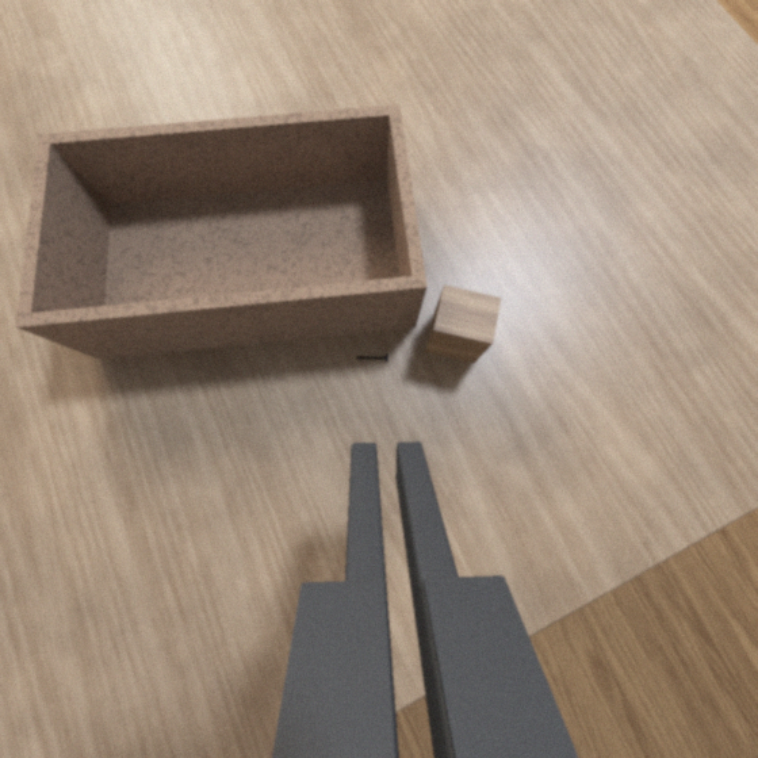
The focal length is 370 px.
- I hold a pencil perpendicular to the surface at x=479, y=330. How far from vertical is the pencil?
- about 0 degrees
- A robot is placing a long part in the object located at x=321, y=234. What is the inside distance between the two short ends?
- about 8 inches
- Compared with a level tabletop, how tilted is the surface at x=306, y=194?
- about 1 degree
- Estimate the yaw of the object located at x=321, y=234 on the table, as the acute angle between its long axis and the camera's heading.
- about 82 degrees
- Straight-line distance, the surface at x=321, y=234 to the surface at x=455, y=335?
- about 5 inches
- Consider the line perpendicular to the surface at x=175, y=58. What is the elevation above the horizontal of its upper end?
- about 90 degrees
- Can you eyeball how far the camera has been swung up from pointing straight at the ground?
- about 13 degrees
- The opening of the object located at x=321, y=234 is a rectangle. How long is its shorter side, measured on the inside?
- about 4 inches
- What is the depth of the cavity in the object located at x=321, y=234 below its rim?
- about 2 inches
